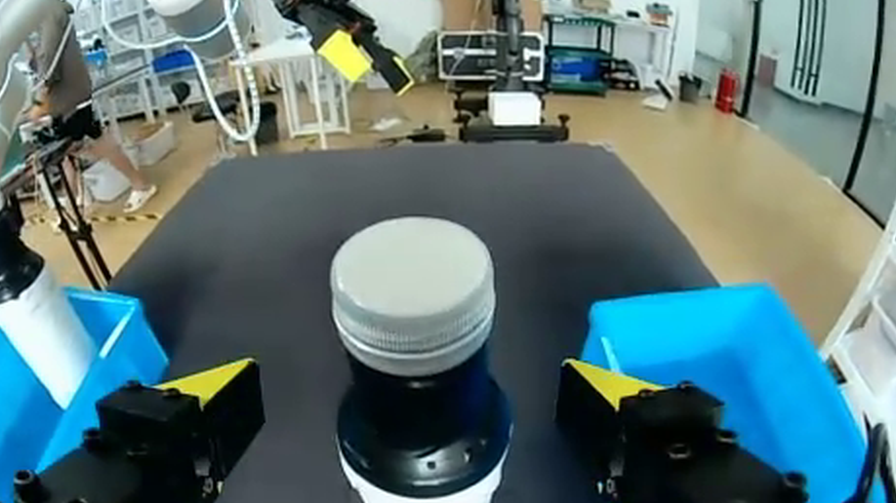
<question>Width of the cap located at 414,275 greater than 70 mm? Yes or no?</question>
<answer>No.</answer>
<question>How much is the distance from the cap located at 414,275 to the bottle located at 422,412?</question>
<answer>40 mm.</answer>
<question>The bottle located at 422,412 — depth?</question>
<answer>103 mm.</answer>
